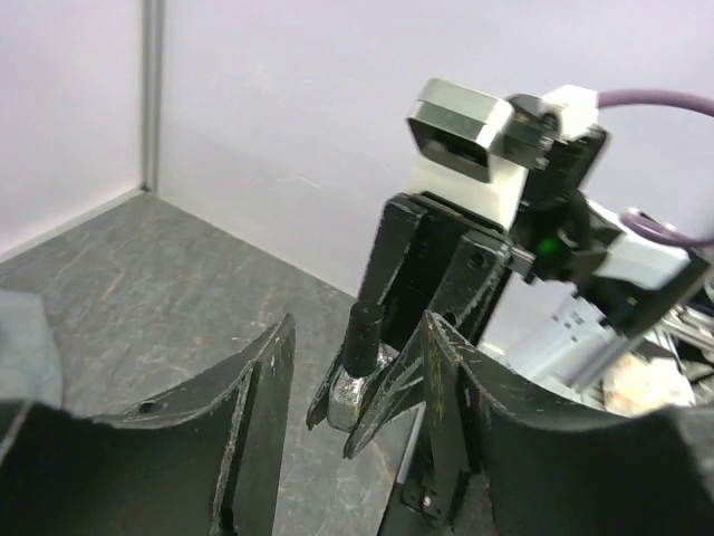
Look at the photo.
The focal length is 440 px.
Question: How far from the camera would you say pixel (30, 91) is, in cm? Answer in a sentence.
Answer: Along the camera's viewing axis, pixel (30, 91) is 64.7 cm out.

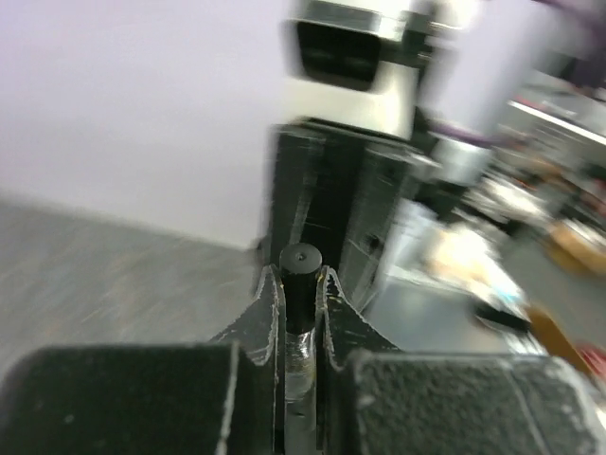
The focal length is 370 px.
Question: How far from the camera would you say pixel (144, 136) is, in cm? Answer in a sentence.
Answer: Along the camera's viewing axis, pixel (144, 136) is 69.0 cm out.

